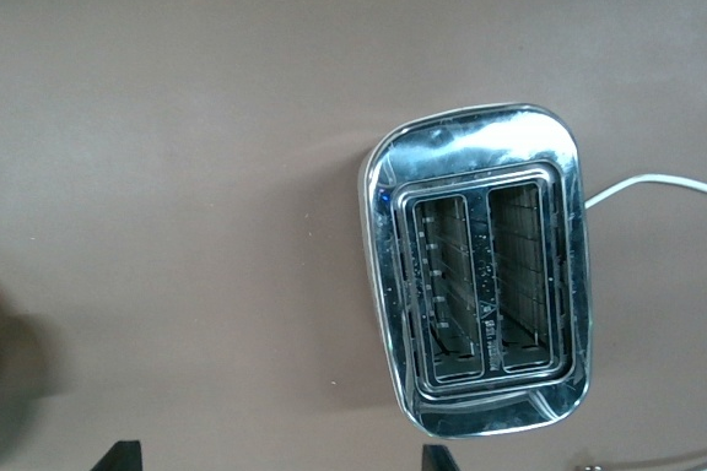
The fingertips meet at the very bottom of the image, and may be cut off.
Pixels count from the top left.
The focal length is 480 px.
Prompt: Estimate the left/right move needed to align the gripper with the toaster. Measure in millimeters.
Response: Close to 135 mm right.

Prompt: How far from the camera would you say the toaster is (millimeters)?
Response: 355 mm, roughly.

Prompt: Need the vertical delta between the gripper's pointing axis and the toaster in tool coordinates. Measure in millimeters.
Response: Around 19 mm up, I think.

